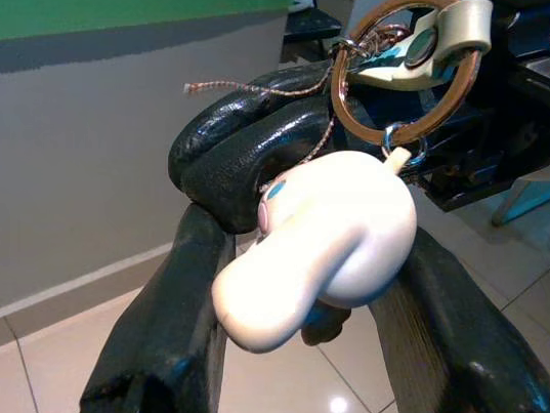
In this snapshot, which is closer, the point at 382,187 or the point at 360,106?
the point at 382,187

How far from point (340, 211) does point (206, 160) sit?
0.04 m

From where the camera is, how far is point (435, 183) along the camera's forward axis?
0.413 feet

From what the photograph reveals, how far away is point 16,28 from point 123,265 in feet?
1.71

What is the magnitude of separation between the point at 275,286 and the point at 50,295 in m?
0.88

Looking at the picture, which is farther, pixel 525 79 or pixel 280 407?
pixel 280 407

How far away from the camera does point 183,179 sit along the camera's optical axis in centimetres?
9.3

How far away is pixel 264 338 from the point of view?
2.47 inches

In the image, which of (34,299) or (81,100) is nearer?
(81,100)

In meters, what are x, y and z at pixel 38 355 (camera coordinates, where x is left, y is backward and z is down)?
(0.475, -0.823, 0.298)

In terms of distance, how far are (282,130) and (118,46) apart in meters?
0.53

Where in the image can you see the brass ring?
[406, 65]

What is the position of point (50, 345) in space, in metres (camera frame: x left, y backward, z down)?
(0.456, -0.835, 0.283)

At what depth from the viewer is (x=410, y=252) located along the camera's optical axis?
7.3 centimetres

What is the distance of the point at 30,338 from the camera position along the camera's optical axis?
2.740 feet

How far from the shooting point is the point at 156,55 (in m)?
0.59

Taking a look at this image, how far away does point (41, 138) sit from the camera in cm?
56.4

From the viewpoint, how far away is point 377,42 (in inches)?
3.95
